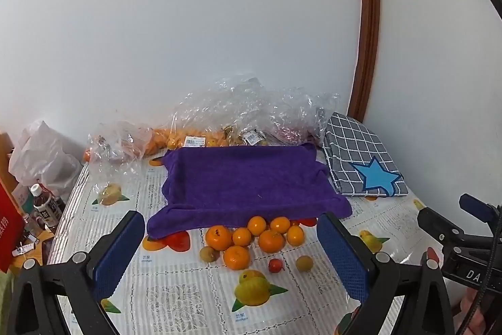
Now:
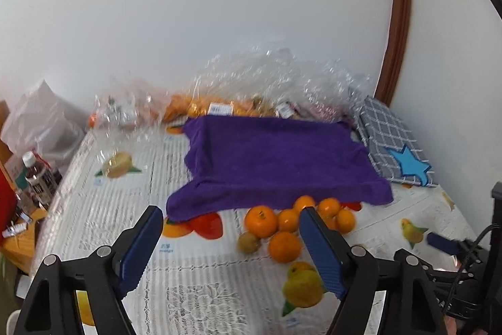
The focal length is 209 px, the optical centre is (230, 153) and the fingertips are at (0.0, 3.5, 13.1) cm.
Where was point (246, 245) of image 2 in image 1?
[204, 256]
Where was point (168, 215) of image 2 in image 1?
[149, 234]
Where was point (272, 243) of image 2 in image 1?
[225, 254]
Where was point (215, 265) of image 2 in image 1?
[183, 271]
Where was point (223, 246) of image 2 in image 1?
[189, 256]
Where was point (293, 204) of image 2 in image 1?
[247, 223]
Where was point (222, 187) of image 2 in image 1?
[190, 211]
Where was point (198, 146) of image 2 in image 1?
[172, 178]
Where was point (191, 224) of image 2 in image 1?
[166, 240]
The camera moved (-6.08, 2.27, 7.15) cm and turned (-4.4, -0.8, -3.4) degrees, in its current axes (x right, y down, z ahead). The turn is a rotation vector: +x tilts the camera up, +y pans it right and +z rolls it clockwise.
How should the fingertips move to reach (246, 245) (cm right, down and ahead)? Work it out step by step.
Match in image 1: (204, 256)
Lens distortion: too large to triangulate
Depth ≈ 22.7 cm
Right of the camera ≈ 1.8 cm
Down from the camera ≈ 10.7 cm
Offset = (right, down, depth) − fingertips = (1.8, 10.7, 22.7) − (0.0, 3.5, 13.1) = (1.8, 7.2, 9.6) cm
Is that point where the fingertips would close? no
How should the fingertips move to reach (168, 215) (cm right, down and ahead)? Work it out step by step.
Match in image 1: (149, 234)
Lens distortion: too large to triangulate
Depth ≈ 25.8 cm
Right of the camera ≈ -8.2 cm
Down from the camera ≈ 8.2 cm
Offset = (right, down, depth) − fingertips = (-8.2, 8.2, 25.8) − (0.0, 3.5, 13.1) = (-8.2, 4.7, 12.7) cm
Is that point where the fingertips would close? no
